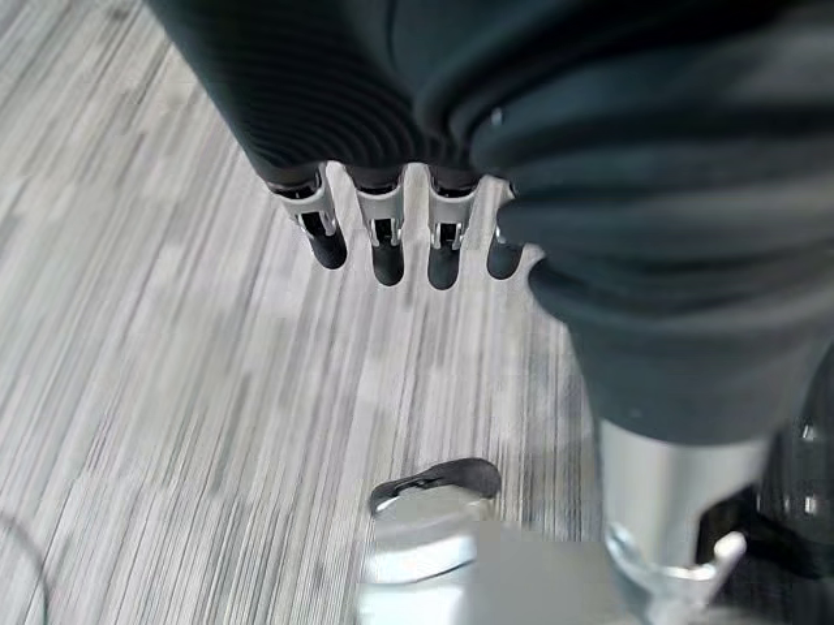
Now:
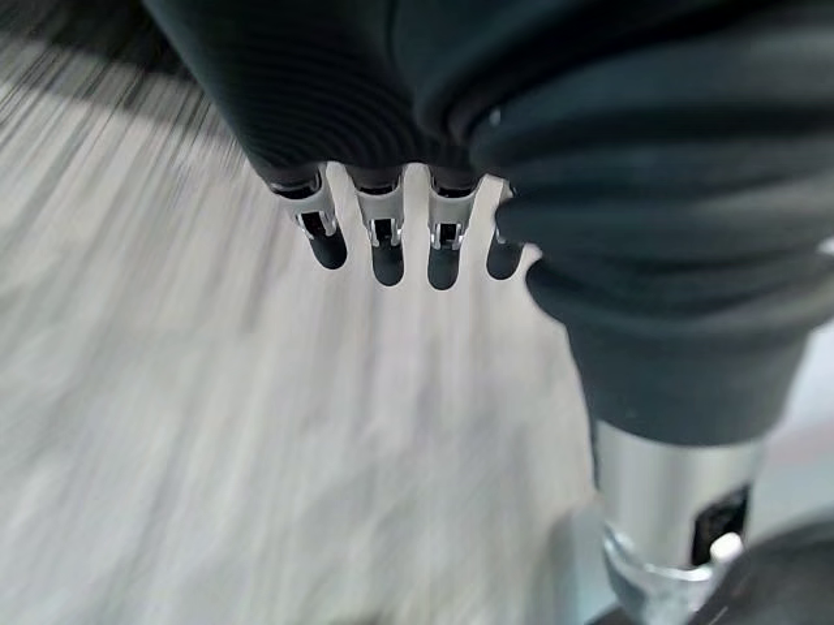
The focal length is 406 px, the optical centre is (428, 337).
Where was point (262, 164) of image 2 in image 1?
on the gripper
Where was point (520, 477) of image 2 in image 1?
hidden
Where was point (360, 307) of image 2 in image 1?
hidden
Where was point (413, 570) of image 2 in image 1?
[468, 339]
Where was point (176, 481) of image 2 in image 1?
[281, 253]
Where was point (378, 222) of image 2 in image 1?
on the gripper
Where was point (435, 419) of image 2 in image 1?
hidden
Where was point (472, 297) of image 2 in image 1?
hidden
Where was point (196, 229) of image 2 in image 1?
hidden
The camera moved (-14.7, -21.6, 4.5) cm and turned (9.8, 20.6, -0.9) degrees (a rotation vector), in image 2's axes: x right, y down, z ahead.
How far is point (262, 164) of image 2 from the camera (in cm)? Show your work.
In image 1: it moves with the camera, so can't triangulate
Estimated depth: about 7.9 cm
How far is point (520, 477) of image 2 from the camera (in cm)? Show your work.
In image 1: hidden, so can't triangulate
Estimated depth: about 72.4 cm
